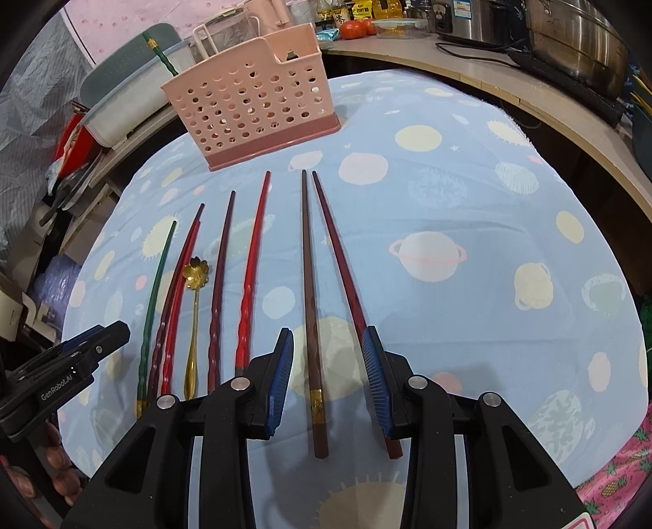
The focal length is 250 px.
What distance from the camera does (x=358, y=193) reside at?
0.684 ft

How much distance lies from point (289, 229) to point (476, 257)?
0.147m

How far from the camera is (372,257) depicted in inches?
6.81

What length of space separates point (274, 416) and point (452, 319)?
4.53 inches

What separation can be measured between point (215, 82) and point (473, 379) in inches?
13.80

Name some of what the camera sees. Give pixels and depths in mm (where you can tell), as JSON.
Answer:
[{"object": "pink perforated holder", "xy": [253, 101], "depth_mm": 229}, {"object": "dark red chopstick", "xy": [348, 283], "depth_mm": 165}, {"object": "green chopstick", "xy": [161, 55]}, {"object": "brown chopstick", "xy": [309, 285], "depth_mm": 170}]

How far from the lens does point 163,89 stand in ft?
0.620

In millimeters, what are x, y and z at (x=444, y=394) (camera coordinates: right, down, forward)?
(38, 39, 69)

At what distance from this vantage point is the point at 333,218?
0.200m

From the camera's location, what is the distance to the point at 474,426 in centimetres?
6.1

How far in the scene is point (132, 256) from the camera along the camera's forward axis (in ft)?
0.845

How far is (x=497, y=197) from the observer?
0.174 meters

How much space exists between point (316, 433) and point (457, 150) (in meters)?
0.273

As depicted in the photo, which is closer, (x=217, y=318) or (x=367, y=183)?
(x=217, y=318)

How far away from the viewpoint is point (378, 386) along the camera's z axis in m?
0.085

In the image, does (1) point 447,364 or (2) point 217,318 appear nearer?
(1) point 447,364

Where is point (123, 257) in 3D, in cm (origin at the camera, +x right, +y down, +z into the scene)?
(-28.2, -2.3, 26.4)

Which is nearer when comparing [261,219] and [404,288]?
[404,288]
